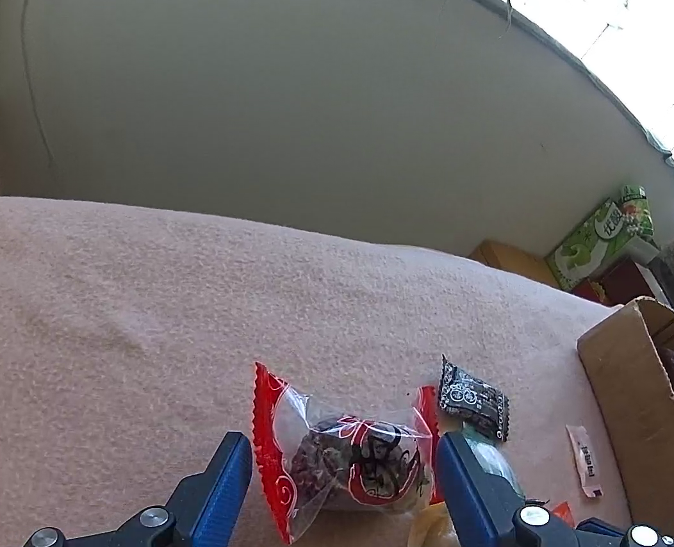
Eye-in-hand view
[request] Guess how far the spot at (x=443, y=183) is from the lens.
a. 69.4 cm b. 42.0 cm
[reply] a
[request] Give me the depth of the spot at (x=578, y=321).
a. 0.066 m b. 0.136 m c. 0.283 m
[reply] c
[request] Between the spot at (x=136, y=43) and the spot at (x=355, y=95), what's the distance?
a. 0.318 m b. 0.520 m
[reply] a
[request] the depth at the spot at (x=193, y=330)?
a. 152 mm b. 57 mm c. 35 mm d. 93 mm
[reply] a
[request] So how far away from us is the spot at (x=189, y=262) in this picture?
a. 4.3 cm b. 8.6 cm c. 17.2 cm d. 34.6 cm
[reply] c
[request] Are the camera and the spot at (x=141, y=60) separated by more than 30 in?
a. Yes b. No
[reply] b
